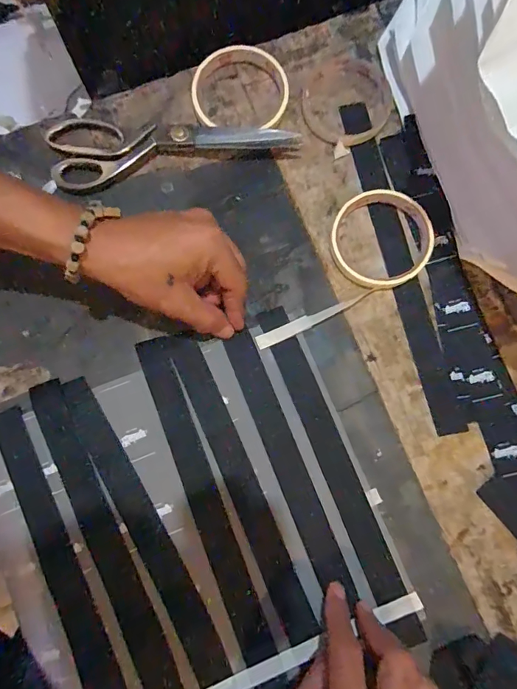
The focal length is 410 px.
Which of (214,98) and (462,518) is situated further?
(214,98)

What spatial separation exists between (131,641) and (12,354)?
9.63 inches

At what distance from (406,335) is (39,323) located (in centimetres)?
31.8

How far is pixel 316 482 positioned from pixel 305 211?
23.8 cm

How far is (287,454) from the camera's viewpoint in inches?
13.64

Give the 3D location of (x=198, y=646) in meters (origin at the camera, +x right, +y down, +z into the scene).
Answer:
(-0.046, 0.227, 0.312)

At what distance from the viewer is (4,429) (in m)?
0.324

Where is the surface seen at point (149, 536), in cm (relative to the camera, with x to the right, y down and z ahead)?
(-8.7, 15.0, 32.2)

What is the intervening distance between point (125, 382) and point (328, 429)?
0.175m

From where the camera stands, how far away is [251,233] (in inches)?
14.71

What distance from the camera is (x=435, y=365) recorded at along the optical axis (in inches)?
14.38

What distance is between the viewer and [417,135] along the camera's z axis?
15.32 inches

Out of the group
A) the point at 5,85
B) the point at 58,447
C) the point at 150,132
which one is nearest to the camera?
the point at 58,447

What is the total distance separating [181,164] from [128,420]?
0.775 feet

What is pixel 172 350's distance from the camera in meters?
0.352

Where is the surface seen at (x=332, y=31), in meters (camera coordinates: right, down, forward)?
(0.072, -0.307, 0.404)

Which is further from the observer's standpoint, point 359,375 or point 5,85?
point 5,85

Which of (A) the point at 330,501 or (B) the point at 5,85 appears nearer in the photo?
(A) the point at 330,501

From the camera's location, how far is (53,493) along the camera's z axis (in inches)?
12.39

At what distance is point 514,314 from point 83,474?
38.8 centimetres

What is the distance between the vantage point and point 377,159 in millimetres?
388

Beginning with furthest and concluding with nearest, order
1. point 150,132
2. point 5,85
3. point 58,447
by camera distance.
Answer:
point 5,85
point 150,132
point 58,447

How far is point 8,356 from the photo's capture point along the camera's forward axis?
33.9 centimetres
